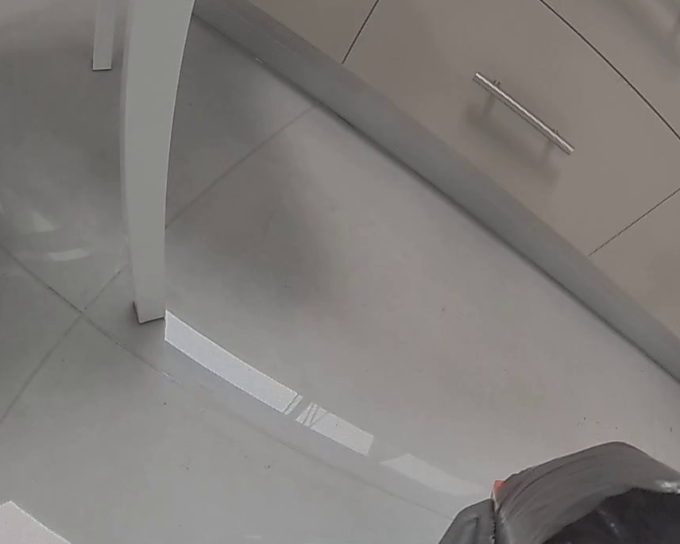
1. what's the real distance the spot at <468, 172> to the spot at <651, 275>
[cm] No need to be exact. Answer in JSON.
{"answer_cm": 33}
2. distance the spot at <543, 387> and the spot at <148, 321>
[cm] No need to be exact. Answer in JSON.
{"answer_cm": 50}
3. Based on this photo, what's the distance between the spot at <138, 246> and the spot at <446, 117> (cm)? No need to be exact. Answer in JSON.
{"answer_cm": 40}
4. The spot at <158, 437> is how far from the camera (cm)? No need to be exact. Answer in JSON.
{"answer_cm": 34}
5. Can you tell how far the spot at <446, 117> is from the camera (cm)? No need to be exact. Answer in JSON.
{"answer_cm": 52}
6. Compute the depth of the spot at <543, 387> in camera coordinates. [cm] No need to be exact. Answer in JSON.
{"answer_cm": 52}
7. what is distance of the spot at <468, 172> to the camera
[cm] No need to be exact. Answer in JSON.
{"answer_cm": 62}
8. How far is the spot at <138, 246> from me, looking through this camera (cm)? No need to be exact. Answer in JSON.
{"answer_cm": 30}
